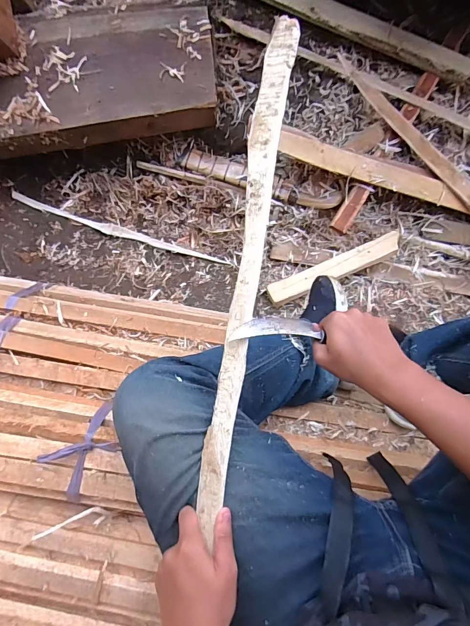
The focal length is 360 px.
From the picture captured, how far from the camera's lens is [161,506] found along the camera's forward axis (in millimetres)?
405

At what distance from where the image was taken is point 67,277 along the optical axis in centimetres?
96.6

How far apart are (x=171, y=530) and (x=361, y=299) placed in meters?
0.792

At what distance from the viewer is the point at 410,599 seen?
0.329 meters

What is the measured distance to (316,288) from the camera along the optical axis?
2.548ft

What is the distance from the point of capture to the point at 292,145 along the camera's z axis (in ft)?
2.871

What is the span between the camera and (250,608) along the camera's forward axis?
380mm

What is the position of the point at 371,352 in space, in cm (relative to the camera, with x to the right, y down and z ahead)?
(14.8, 4.3, 38.5)

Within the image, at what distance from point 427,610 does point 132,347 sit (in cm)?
55.6

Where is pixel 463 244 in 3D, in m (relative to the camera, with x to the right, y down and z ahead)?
(0.644, -0.192, 1.000)

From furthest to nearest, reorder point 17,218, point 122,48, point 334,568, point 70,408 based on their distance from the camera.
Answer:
point 17,218
point 122,48
point 70,408
point 334,568

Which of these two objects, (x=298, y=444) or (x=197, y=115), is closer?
(x=298, y=444)

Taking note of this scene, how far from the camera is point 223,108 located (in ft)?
3.198

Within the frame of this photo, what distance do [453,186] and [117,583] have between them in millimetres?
1114

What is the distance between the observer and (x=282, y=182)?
0.969m

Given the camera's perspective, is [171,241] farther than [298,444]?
Yes

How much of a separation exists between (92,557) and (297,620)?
33.3cm

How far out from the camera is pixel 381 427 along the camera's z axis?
658mm

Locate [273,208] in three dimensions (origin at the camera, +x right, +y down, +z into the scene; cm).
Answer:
(10.9, -29.2, 99.5)

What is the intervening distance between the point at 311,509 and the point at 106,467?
0.964ft

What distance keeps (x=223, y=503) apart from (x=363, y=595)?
15.8 cm

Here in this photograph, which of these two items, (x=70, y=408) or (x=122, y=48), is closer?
(x=70, y=408)

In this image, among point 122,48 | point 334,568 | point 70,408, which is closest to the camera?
point 334,568
